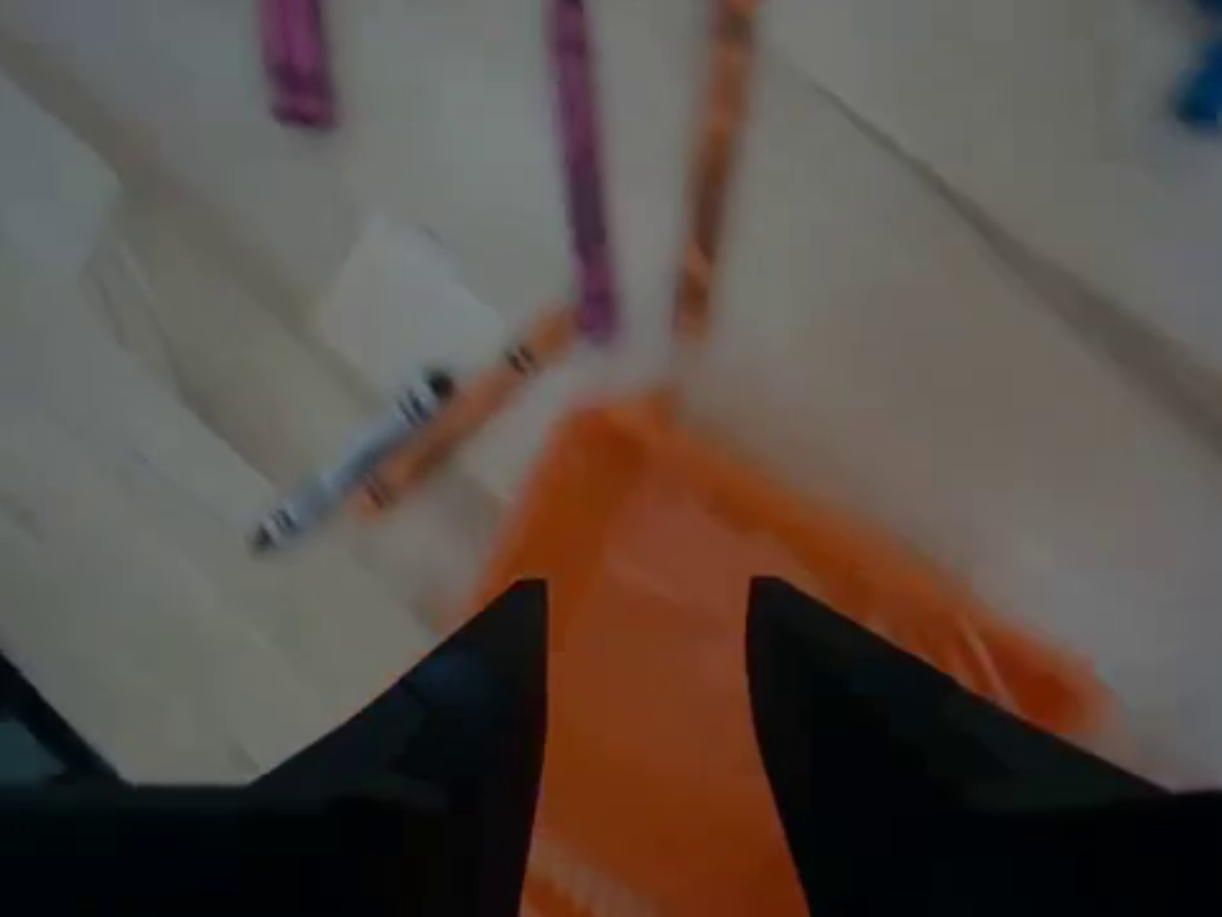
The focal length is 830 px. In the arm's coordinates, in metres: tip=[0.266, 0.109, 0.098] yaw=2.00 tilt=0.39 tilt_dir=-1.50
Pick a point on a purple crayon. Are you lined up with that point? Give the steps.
Purple crayon: at (574, 62)
Spot straight below the gripper: (770, 446)
Offset right in the image: about -0.052 m
Offset up in the image: about 0.093 m
Image right, in the arm's axes = (cos(yaw), sin(yaw)) = (cos(2.00), sin(2.00)) = (-0.416, 0.909)
Image up, in the arm's axes = (-sin(yaw), cos(yaw)) = (-0.909, -0.416)
Move = offset right * image right + offset up * image up = -0.052 * (-0.416, 0.909) + 0.093 * (-0.909, -0.416) = (-0.063, -0.086) m
Goal = tip + move = (0.266, 0.109) + (-0.063, -0.086) = (0.203, 0.023) m
Length of the move = sqrt((-0.063)^2 + (-0.086)^2) = 0.107 m
Lined up (within 0.02 m)? 0.107 >= 0.02, so no
